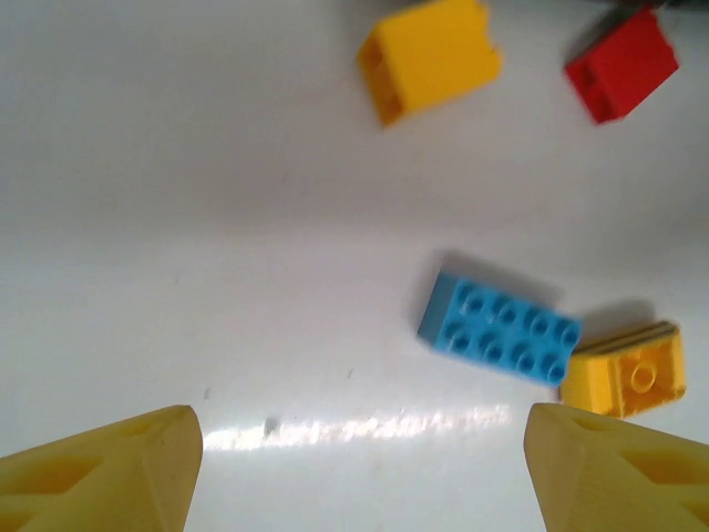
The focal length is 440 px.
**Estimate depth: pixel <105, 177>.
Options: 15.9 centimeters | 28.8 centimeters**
15.9 centimeters

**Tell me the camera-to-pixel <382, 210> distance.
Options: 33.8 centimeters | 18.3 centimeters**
18.3 centimeters

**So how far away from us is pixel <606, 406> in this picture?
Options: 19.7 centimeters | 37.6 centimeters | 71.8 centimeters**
19.7 centimeters

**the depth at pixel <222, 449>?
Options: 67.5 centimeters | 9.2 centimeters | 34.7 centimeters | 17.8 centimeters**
17.8 centimeters

